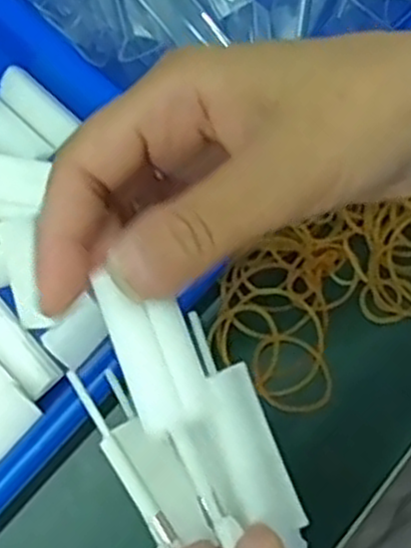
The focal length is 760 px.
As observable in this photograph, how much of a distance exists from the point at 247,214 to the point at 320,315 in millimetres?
145

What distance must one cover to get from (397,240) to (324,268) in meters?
0.035

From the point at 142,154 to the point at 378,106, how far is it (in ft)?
0.218

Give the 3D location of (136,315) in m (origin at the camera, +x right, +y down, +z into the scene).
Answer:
(-0.019, 0.010, 0.209)

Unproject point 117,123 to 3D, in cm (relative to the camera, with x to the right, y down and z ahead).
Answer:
(-2.5, -4.3, 21.0)

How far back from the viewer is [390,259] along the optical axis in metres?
0.340

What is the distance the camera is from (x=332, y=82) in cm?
19.8

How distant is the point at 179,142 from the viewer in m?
0.216

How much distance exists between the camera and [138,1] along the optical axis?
345mm

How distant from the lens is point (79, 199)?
0.698ft

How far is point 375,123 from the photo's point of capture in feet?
0.653

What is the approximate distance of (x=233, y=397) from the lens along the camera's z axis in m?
0.218

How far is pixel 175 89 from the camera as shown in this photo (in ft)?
0.682

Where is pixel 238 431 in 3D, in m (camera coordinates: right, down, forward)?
(0.009, 0.041, 0.216)

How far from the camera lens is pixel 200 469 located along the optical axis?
21.1 centimetres

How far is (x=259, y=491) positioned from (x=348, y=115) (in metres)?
0.103

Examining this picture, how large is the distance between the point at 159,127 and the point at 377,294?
6.25 inches
